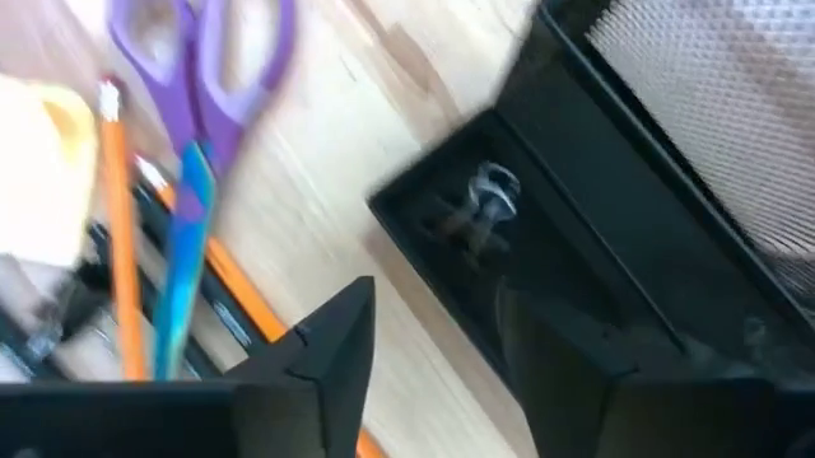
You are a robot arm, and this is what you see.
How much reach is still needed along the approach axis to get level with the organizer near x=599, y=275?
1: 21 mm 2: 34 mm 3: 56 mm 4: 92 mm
3
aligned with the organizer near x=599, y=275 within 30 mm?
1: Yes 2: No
2
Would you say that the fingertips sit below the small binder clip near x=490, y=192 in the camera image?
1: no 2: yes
2
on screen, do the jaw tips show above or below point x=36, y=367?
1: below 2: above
2
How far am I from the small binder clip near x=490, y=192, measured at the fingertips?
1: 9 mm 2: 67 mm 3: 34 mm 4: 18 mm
2
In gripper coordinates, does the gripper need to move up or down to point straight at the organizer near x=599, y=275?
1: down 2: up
1
